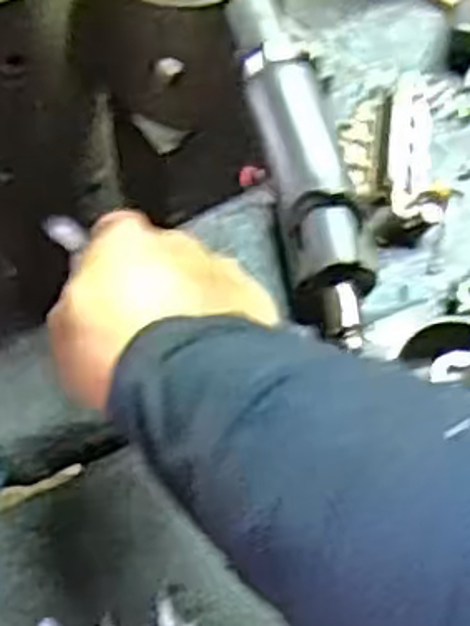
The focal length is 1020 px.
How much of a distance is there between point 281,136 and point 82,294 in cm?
11.5

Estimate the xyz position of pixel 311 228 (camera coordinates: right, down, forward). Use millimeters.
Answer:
(28, -31, 377)

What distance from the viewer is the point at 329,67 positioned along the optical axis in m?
0.717

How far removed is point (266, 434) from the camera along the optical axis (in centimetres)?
30.8

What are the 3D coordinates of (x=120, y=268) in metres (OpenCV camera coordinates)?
(-0.050, -0.019, 0.453)

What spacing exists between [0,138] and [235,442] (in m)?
0.250

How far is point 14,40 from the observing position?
465mm

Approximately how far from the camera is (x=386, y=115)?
2.183 feet

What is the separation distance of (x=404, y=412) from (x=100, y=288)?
0.209 meters

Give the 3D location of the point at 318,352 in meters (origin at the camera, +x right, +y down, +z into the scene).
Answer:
(0.027, 0.013, 0.331)

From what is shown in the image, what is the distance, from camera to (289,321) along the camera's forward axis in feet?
2.056

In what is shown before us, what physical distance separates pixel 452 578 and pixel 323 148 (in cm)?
20.9

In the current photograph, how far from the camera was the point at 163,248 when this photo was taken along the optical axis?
460 mm

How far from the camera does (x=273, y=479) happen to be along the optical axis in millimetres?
286

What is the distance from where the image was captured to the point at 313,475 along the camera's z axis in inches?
10.70

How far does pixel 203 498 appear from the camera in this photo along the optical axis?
0.316 metres

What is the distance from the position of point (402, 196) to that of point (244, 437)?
35.2 centimetres

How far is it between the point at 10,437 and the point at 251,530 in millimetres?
329
